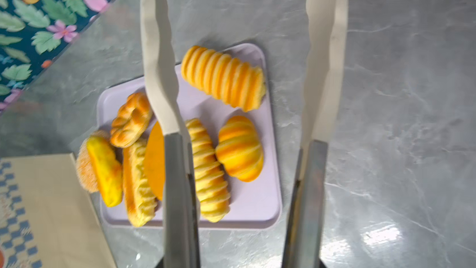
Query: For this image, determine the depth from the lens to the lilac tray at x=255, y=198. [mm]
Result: The lilac tray at x=255, y=198 sits about 296mm away.
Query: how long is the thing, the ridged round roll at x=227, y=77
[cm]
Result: Estimated 13.9cm.
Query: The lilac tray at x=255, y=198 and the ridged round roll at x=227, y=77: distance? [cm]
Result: Estimated: 17.5cm.
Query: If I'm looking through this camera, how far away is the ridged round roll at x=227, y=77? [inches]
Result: The ridged round roll at x=227, y=77 sits about 10.9in away.
